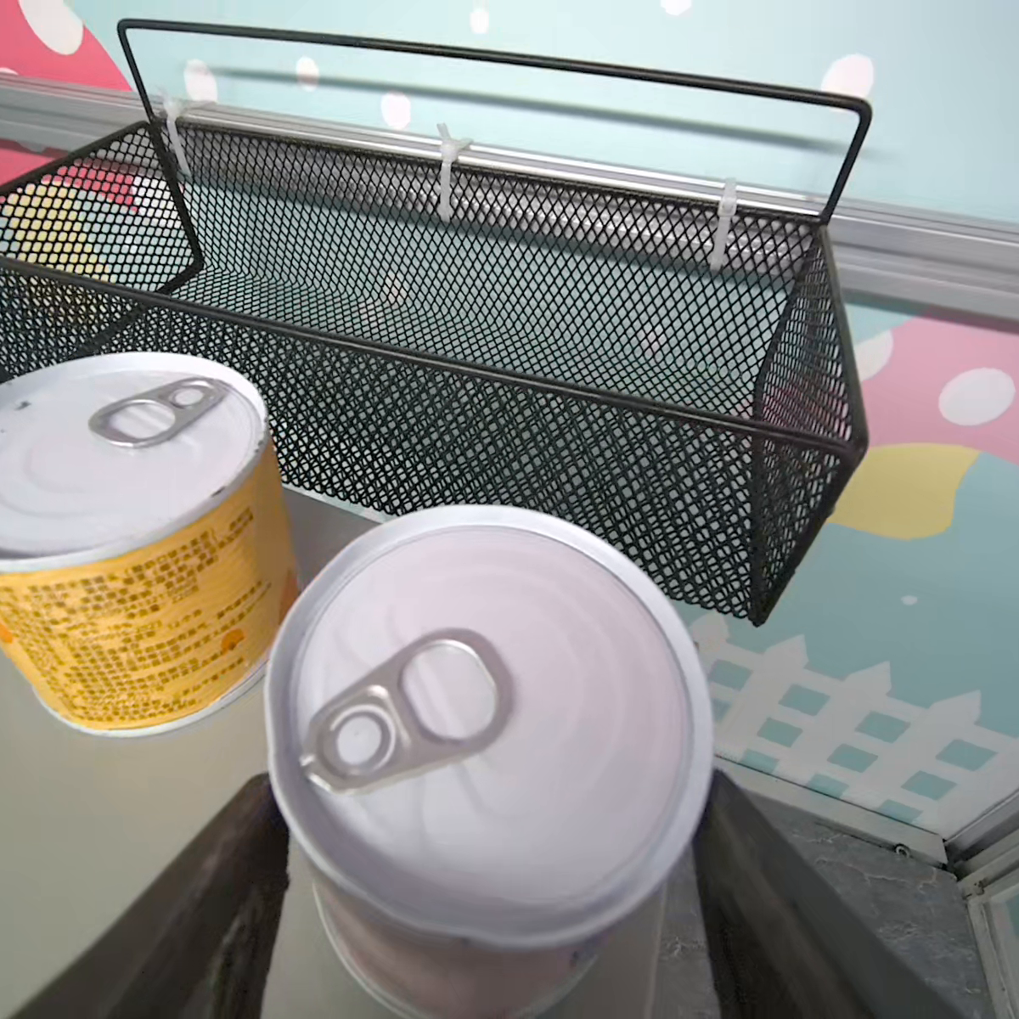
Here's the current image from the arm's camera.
Operator: Find the true width of the lid near (488, 712). Report lengths in cm. Number only.
Robot: 6.9
Operator: So how far is the lid near (488, 712) from the yellow can near (87, 500)? Report lengths in cm. Number only.
Robot: 9.7
Operator: In terms of distance to the camera, which is greater: the lid near (488, 712) or the yellow can?
Robot: yellow can
